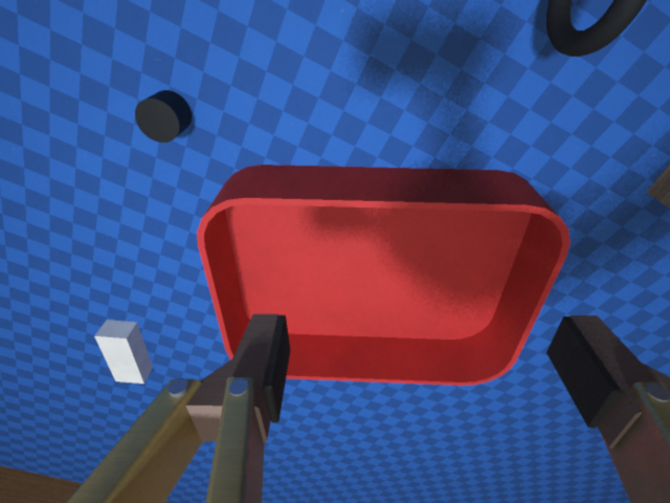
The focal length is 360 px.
Prompt: For this image, determine the depth of the bin near (383, 267). (in centimetres)
Response: 30.2 cm

Prompt: Going by depth from the camera, is the block near (125, 351) the nearer one relative to the cap near (163, 115)?
Response: No

Prompt: Answer this for the image: pixel (192, 313) closer to the camera than pixel (289, 484)?
Response: Yes

Prompt: Need depth of pixel (52, 437) from the camera. (in centimetres)
Response: 50.9 cm

